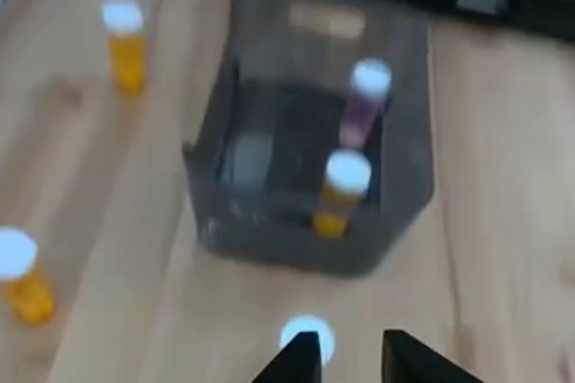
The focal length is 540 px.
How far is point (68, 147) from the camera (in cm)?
37.0
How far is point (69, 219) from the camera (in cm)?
33.9
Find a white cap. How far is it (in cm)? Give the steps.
Location: (5, 252)
Opposite edges: (4, 227), (4, 280)
Span in the image = 280 - 227 = 53 px
True span ≈ 2.6 cm
Distance = focal length · true span / span in the image = 540 · 2.6 / 53 = 26.5 cm
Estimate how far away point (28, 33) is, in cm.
42.5
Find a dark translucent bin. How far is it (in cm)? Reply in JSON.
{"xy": [304, 30], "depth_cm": 40.7}
